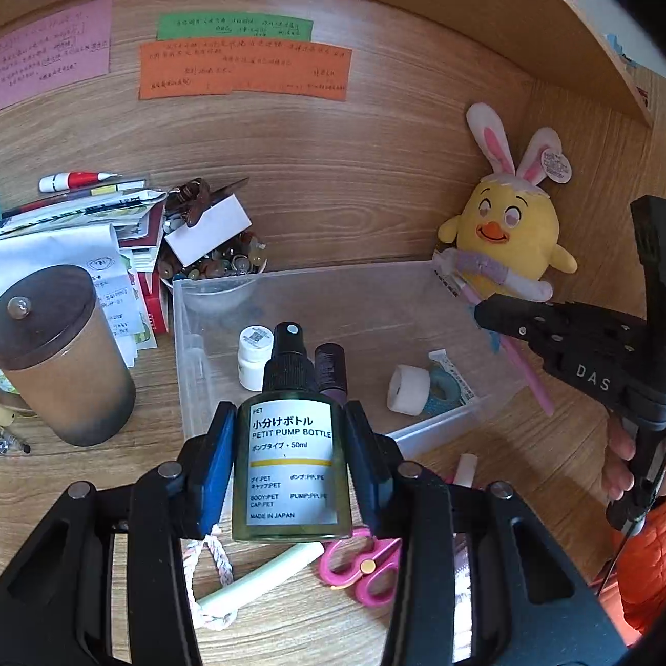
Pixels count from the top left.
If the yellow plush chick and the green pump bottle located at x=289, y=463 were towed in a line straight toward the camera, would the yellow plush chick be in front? no
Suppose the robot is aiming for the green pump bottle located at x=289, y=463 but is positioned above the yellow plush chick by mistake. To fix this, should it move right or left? left
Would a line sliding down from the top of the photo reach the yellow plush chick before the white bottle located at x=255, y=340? yes
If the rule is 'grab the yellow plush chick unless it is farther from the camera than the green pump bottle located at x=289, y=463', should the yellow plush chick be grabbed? no
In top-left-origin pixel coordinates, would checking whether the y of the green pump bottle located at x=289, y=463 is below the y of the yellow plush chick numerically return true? no
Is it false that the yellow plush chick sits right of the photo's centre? no
